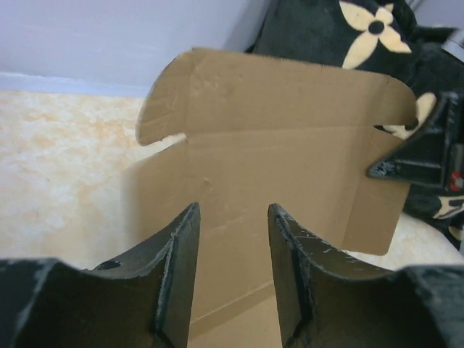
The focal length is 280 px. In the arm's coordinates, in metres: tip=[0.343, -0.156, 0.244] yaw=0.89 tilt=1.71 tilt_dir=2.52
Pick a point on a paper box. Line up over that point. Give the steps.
Paper box: pixel (279, 130)
Spot straight below the gripper: (159, 347)
Gap right in the image ≈ 0.041 m
Gap up in the image ≈ 0.111 m
Image right, in the arm's axes = (cos(yaw), sin(yaw)) = (cos(0.89), sin(0.89)) = (0.629, 0.777)
Image up, in the arm's axes = (-sin(yaw), cos(yaw)) = (-0.777, 0.629)
Move = gap right × image right + gap up × image up = 0.041 × (0.629, 0.777) + 0.111 × (-0.777, 0.629) = (-0.060, 0.102) m
Goal = tip + move = (0.343, -0.156) + (-0.060, 0.102) = (0.283, -0.054) m
Distance to move = √((-0.060)² + 0.102²) = 0.118 m
Lined up before the move (within 0.02 m)? 0.118 ≥ 0.02, so no
